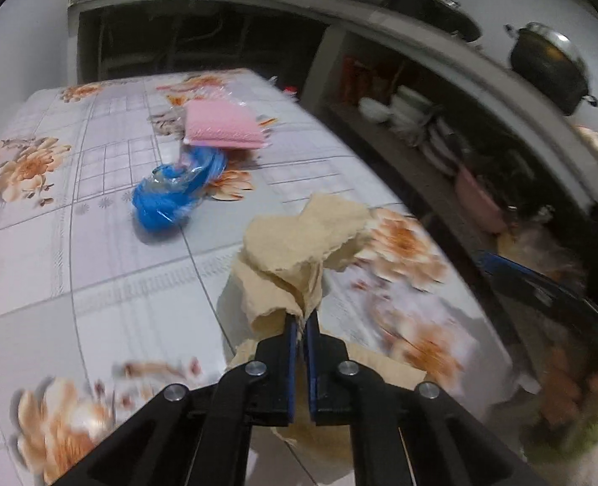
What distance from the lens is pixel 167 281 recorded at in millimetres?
162

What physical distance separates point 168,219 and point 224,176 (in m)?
0.096

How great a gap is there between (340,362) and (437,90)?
1264 mm

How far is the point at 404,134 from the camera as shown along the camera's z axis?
2.682ft

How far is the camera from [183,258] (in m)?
0.178

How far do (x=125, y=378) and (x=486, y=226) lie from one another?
33.18 inches

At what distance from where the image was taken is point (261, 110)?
386 mm

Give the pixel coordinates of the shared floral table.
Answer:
[44,268]

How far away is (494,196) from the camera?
0.597 meters

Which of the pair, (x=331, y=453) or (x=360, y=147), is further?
(x=360, y=147)

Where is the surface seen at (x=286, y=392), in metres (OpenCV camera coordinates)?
(-0.004, 0.044, 0.068)

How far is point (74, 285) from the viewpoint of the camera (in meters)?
0.131

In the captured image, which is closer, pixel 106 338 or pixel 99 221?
pixel 106 338

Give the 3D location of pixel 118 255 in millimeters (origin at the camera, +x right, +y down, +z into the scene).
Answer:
(-136, 8, 160)

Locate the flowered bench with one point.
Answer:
[44, 247]

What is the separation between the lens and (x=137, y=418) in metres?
0.048

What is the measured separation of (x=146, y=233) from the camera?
18.0 centimetres

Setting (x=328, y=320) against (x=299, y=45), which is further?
(x=299, y=45)

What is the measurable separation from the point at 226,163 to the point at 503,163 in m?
0.953
